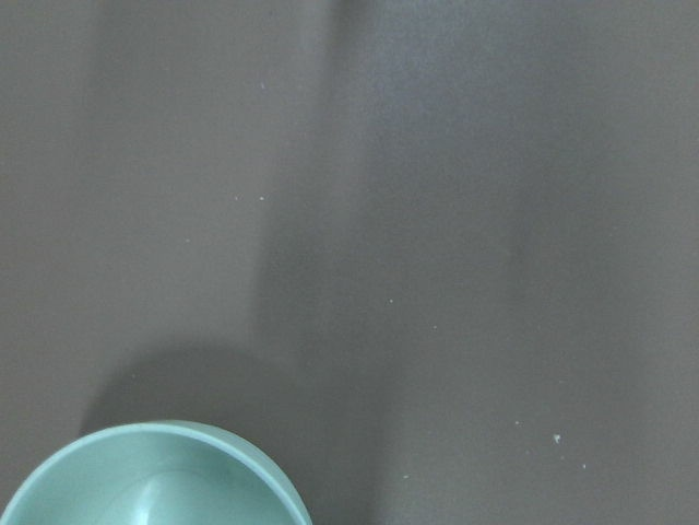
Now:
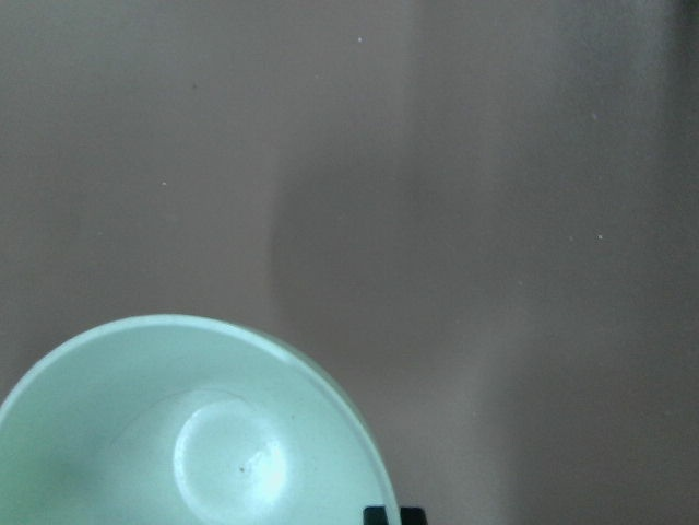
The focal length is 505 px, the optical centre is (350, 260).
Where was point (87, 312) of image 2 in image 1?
out of view
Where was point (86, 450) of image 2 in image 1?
out of view
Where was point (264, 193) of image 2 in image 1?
out of view
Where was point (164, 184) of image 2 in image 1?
out of view
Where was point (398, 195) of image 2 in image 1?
[73, 151]
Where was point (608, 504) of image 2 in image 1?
hidden
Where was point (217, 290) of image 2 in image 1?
out of view
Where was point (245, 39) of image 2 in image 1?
out of view
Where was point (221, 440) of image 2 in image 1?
out of view
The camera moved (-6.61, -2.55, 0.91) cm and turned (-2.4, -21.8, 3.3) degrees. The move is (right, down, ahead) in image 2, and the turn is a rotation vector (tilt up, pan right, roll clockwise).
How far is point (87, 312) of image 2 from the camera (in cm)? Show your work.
In image 1: out of view, so can't triangulate
Depth ≈ 39.6 cm
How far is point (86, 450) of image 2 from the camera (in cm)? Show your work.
In image 1: out of view, so can't triangulate
Depth ≈ 18.9 cm
